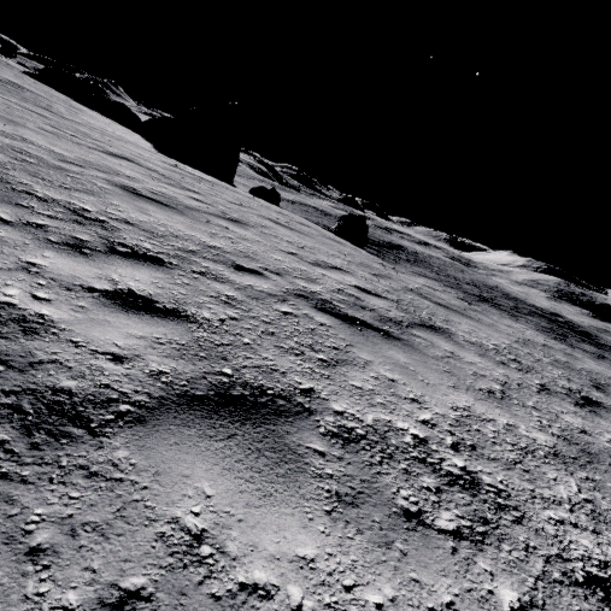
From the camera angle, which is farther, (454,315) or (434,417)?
(454,315)

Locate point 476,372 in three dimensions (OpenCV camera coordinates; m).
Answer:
(1.88, 0.76, 4.33)

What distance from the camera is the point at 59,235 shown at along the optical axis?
3.23 metres

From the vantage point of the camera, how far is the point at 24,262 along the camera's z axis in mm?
2539

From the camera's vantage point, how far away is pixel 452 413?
119 inches

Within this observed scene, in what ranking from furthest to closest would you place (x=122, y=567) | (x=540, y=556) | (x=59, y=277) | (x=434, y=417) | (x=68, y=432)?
(x=434, y=417), (x=59, y=277), (x=540, y=556), (x=68, y=432), (x=122, y=567)

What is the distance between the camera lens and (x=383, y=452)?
7.06 ft

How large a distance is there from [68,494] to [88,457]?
0.57ft

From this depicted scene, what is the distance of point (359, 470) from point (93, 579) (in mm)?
1267

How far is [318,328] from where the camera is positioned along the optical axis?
3641 millimetres

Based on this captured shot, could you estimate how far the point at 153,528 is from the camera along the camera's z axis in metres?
1.19

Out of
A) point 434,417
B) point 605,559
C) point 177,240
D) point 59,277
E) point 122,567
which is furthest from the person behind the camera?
point 177,240

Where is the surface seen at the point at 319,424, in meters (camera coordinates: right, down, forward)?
(0.08, 0.68, 2.15)

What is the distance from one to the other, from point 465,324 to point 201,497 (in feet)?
20.9

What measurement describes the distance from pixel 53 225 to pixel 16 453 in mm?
2772

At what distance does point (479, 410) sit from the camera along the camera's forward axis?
3320 millimetres

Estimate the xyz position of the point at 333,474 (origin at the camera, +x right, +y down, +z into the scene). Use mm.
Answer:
(132, 812, 1806)

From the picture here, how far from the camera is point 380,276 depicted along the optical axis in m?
8.15

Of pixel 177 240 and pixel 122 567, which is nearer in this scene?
pixel 122 567

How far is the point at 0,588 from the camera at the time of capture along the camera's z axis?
2.90ft

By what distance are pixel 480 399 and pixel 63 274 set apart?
359cm

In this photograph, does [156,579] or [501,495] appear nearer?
[156,579]

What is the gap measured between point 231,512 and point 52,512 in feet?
1.94
